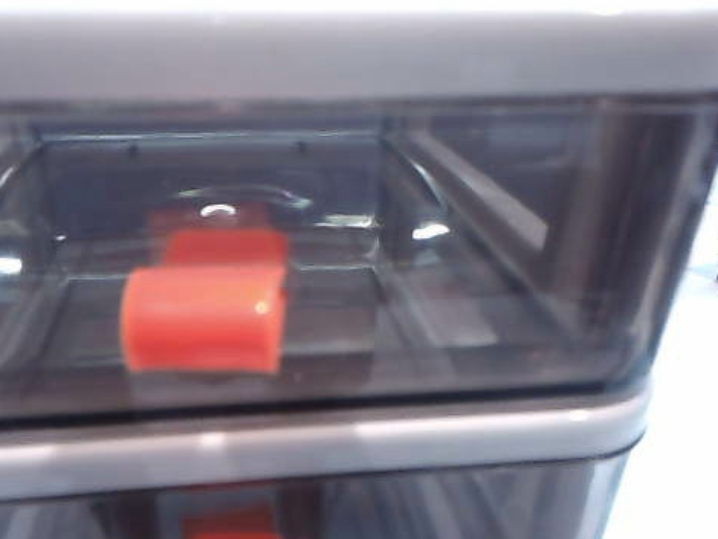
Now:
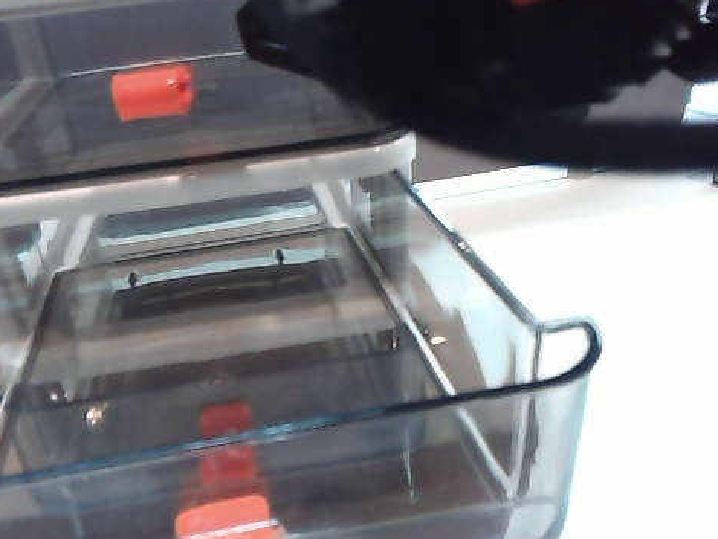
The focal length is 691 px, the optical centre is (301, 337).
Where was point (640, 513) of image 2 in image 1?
out of view
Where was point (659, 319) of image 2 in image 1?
[708, 454]
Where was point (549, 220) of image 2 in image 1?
hidden
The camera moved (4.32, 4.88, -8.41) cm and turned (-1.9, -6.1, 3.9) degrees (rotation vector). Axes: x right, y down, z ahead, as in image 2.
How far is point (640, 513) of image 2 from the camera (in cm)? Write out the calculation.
Same point in image 1: out of view, so can't triangulate
Estimated depth: about 31.9 cm
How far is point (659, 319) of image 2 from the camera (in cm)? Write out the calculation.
Same point in image 1: (708, 454)
Lens distortion: small
With the camera's turn undone = (708, 454) rotated by (1.9, 6.1, -3.9) degrees = (819, 406)
Shift in x = 819 - 659 = 160 px
Pixels from centre = 819 - 301 = 518 px
Depth = (focal length * move right - pixels from centre * move ahead) / shift = (691 * 4.32 - 518 * (-8.41)) / 160 = (2985.12 - (-4356.38)) / 160 = 7341.5 / 160 = 45.9 cm
